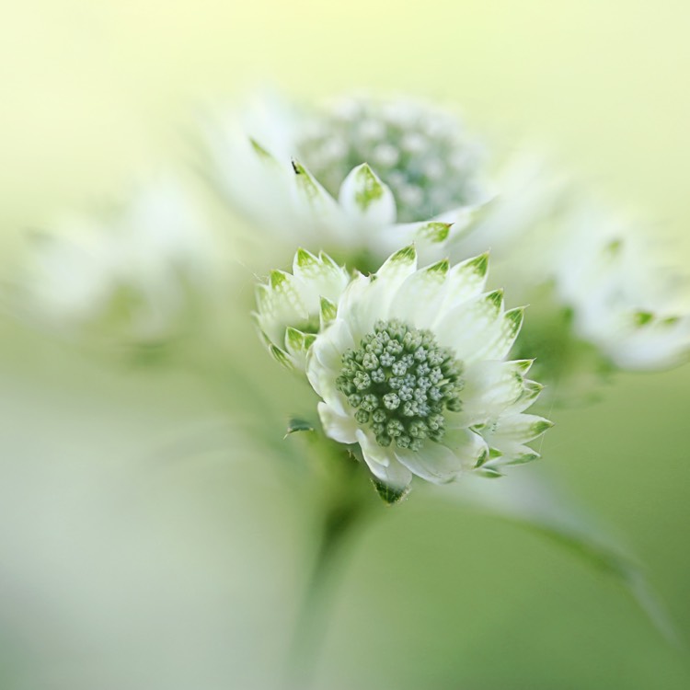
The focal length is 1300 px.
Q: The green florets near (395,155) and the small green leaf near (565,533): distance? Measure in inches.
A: 1.3
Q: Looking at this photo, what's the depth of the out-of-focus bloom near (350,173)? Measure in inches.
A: 3.9
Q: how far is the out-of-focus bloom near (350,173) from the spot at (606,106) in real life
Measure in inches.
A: 1.3
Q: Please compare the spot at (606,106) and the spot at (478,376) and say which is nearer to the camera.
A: spot at (478,376)
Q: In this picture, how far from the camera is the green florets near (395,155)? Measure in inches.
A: 4.1
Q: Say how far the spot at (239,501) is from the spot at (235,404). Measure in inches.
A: 0.3
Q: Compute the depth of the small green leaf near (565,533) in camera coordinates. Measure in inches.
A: 4.2
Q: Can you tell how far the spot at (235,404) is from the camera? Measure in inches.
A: 4.2
